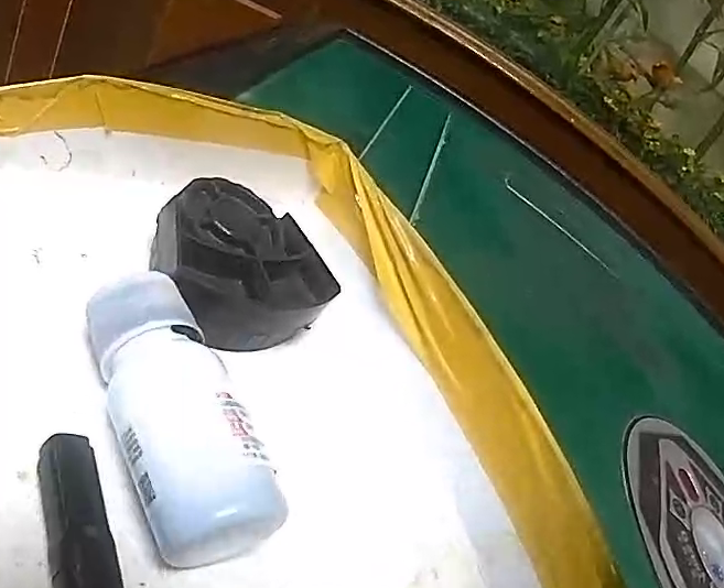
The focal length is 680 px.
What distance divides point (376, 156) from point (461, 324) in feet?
0.743

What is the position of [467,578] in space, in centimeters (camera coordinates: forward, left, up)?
(21.1, -3.9, -9.1)

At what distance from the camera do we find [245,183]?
0.266m

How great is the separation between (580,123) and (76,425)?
127.6 cm

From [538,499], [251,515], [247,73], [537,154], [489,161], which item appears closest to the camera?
[251,515]

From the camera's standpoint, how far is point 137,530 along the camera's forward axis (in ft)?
0.500

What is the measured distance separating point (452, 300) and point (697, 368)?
16.36 inches

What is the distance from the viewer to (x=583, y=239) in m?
0.594

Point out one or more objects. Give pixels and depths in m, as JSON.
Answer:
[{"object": "green felt table", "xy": [547, 256], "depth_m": 0.500}, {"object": "tray", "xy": [468, 355], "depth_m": 0.246}]

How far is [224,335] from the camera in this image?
21.9cm

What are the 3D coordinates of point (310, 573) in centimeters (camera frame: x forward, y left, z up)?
(17.7, 1.3, -7.7)

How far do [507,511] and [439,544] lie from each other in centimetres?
2.9

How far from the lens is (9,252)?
0.193m

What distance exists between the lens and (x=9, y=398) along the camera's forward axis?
159mm

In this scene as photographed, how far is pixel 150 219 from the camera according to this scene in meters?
0.232

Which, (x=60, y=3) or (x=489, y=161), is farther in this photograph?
(x=60, y=3)

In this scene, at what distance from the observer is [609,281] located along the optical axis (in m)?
0.559
